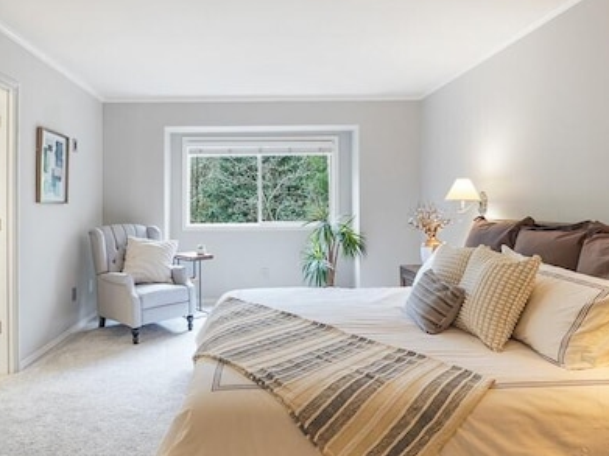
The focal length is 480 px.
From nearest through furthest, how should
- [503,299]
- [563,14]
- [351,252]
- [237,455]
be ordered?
1. [237,455]
2. [503,299]
3. [563,14]
4. [351,252]

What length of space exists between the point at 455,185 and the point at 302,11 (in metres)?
1.83

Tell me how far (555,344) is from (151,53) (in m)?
3.43

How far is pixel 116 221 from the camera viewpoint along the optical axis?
5343mm

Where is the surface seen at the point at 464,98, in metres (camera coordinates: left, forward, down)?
(-1.39, 4.52, -1.13)

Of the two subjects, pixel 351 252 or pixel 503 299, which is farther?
pixel 351 252

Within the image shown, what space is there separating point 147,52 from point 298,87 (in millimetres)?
1681

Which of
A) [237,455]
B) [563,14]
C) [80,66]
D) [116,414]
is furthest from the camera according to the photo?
[80,66]

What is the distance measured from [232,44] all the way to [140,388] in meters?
2.57

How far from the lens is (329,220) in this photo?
19.9 ft

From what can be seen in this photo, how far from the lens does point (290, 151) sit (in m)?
6.07

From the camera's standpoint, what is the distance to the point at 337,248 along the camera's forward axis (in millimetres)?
5741

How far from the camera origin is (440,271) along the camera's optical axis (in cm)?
268

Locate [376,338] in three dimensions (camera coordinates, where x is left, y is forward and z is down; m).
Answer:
(-0.30, 2.13, 0.49)

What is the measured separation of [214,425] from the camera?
4.69 ft

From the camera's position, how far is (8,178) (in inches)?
130

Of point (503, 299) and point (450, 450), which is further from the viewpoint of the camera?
point (503, 299)

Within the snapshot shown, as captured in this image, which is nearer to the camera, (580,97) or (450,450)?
(450,450)

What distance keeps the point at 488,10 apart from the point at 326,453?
2929 mm

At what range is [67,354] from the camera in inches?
147

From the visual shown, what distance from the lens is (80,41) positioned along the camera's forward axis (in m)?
3.54

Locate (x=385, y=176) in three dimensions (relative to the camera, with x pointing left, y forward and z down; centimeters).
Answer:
(-88, 559, -56)

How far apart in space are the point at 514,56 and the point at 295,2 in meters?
1.73
